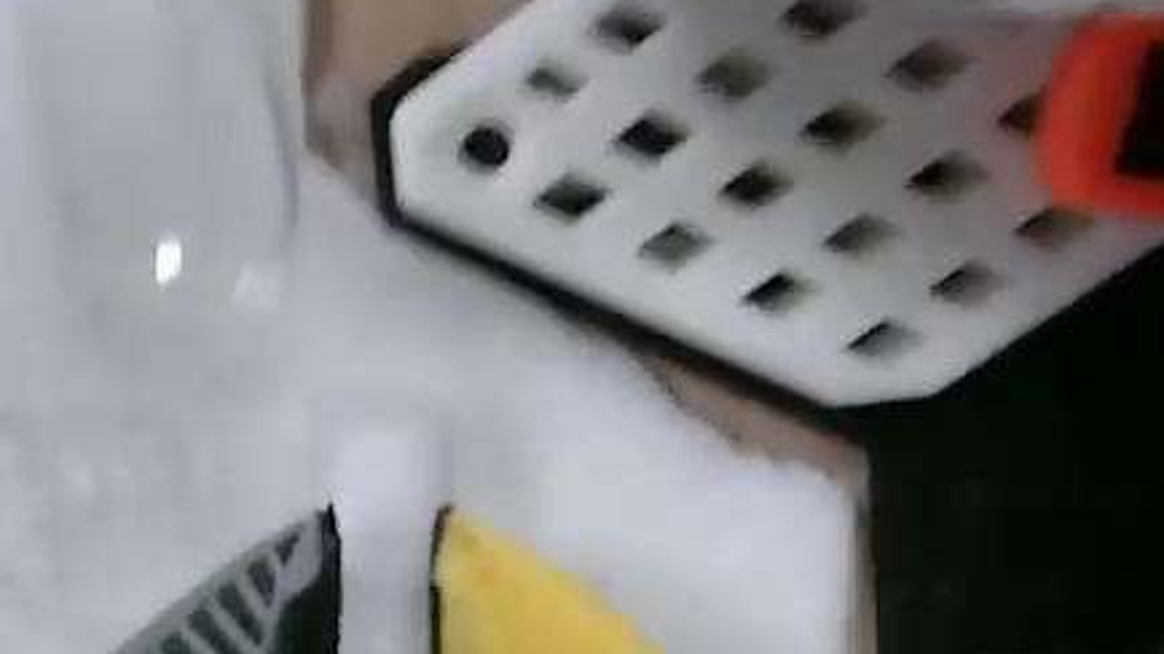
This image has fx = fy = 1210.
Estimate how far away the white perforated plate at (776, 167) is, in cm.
10.6
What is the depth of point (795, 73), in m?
0.104
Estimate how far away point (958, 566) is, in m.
0.124
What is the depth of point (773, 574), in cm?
13.1
